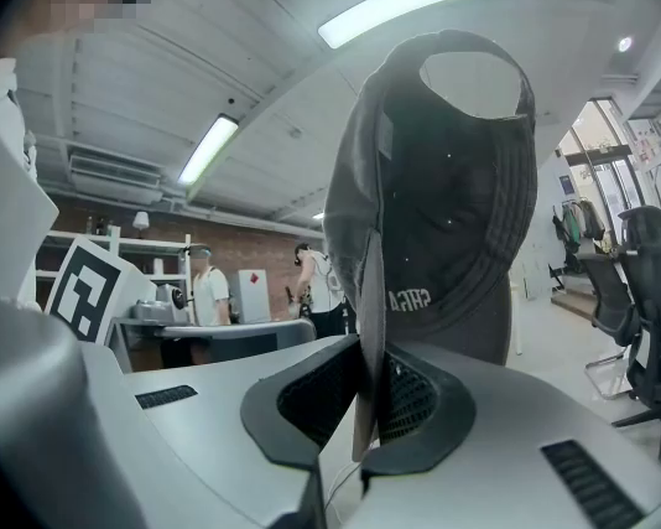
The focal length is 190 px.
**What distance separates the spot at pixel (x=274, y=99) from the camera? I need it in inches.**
47.7 in.

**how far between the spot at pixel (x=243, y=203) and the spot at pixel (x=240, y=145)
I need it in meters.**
1.677 m.

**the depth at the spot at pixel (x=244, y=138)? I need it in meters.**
1.582 m.

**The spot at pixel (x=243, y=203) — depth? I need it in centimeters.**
347.0 cm.

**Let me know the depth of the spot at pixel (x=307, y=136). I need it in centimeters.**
193.1 cm.

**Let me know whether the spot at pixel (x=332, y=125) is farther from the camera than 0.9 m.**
Yes.

